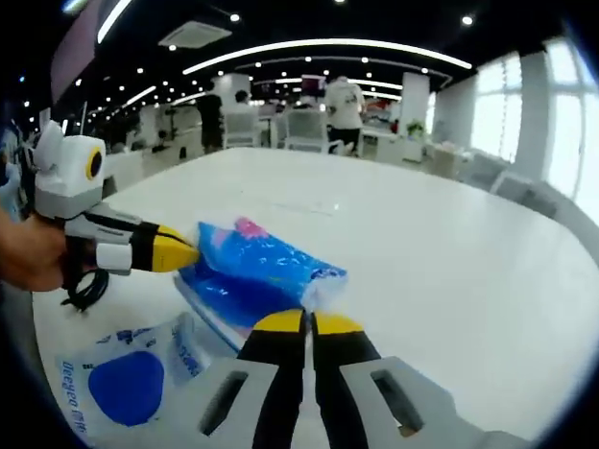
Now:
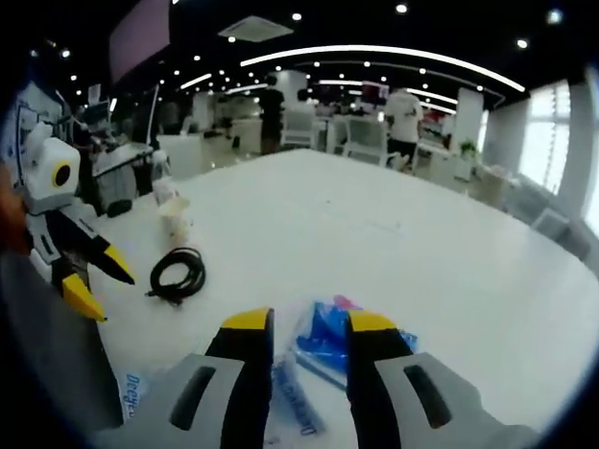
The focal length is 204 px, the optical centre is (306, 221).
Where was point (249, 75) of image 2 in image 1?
[192, 83]
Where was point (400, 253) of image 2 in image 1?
[317, 233]
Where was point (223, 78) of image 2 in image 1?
[167, 89]
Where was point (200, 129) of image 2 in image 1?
[148, 144]
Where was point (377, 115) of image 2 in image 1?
[319, 107]
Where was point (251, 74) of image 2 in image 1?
[194, 82]
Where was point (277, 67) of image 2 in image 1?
[220, 72]
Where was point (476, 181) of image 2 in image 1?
[428, 161]
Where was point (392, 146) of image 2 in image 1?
[334, 134]
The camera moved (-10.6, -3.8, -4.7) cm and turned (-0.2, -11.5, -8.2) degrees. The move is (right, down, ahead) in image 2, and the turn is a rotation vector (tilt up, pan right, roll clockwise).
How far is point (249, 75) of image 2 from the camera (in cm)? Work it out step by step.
In image 1: (192, 83)
Lens distortion: too large to triangulate
Depth by eye ≈ 430.7 cm
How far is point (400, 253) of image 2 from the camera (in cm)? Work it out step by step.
In image 1: (317, 233)
Lens distortion: too large to triangulate
Depth by eye ≈ 37.2 cm
